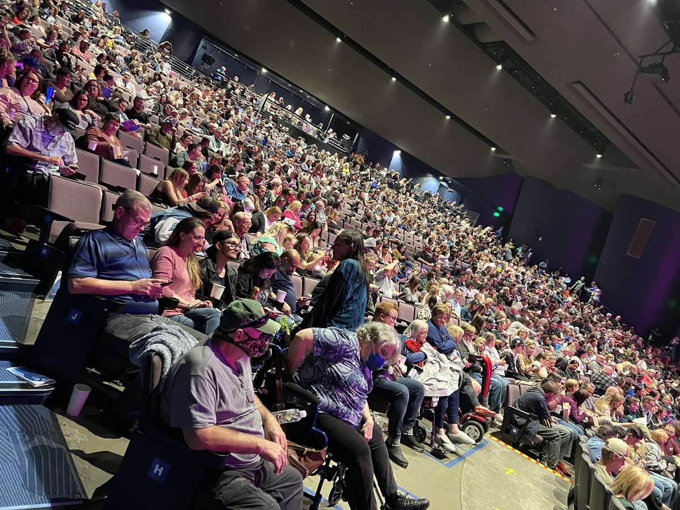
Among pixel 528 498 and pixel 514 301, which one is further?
pixel 514 301

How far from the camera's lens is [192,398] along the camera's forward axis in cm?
161

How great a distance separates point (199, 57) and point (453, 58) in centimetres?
1143

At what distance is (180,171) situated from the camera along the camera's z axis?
15.6 ft

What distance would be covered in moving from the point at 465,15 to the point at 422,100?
6.09 m

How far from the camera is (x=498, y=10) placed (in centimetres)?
1411

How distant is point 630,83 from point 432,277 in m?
9.72

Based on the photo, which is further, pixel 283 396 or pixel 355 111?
pixel 355 111

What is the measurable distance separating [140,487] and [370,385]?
1.41m

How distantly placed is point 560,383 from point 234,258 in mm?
6117

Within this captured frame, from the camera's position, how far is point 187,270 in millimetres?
3160

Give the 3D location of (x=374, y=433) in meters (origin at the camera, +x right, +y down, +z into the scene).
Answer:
(0.20, 1.05, 2.78)

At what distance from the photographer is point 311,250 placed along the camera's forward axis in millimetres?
6312

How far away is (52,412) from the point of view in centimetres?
239

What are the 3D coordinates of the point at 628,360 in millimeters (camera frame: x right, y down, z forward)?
(9731, 3569, 15953)

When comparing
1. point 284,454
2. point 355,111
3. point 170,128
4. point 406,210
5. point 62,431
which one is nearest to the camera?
point 284,454

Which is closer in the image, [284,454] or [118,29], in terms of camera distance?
[284,454]

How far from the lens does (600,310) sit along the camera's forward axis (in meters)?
21.1

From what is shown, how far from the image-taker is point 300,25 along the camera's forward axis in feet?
66.8

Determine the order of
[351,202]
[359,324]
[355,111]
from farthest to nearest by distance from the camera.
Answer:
1. [355,111]
2. [351,202]
3. [359,324]

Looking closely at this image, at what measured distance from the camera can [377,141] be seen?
2672cm

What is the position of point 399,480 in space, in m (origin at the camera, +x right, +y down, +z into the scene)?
(0.45, 1.70, 3.56)

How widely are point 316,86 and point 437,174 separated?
9.47 meters
